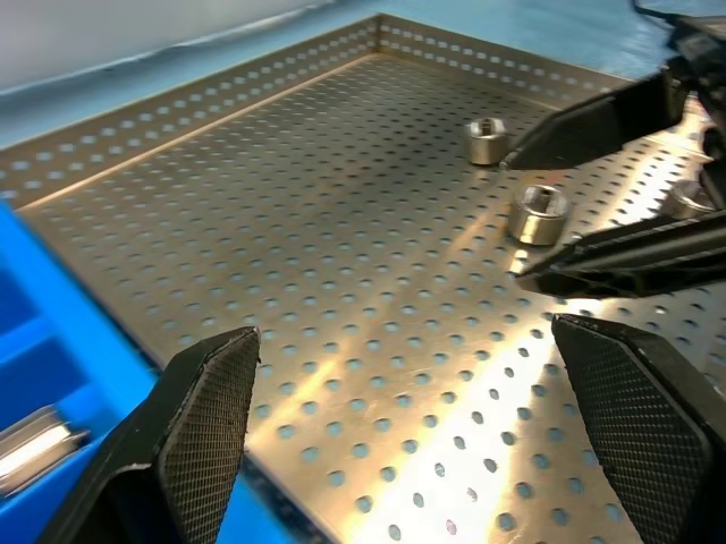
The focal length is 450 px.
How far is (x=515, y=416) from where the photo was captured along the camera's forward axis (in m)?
0.20

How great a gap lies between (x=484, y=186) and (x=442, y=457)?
0.20m

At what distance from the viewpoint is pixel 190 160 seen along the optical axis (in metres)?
0.35

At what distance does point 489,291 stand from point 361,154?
164 millimetres

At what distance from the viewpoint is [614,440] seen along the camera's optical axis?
0.08 meters

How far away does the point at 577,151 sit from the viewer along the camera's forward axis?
214mm

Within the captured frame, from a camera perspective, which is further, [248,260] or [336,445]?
[248,260]

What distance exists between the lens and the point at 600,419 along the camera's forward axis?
0.282ft

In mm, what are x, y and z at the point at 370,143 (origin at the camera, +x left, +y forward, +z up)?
(-6, 366, 110)

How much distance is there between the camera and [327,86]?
1.435 feet

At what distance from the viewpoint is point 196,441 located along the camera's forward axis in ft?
0.23

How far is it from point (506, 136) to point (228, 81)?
23.9 cm

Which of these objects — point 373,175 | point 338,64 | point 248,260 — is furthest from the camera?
point 338,64

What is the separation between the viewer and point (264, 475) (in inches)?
7.26

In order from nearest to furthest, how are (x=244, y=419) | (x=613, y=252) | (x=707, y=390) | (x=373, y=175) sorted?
(x=707, y=390) < (x=244, y=419) < (x=613, y=252) < (x=373, y=175)

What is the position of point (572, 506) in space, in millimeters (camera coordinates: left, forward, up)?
(-83, 176, -91)

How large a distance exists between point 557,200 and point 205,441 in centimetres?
25.6

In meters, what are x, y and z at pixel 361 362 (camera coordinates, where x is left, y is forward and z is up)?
(0.001, 0.223, -0.042)

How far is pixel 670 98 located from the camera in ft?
0.61

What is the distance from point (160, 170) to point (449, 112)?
0.25 m

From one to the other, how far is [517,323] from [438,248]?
0.228 feet

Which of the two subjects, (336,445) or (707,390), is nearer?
(707,390)

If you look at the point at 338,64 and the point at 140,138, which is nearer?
the point at 140,138
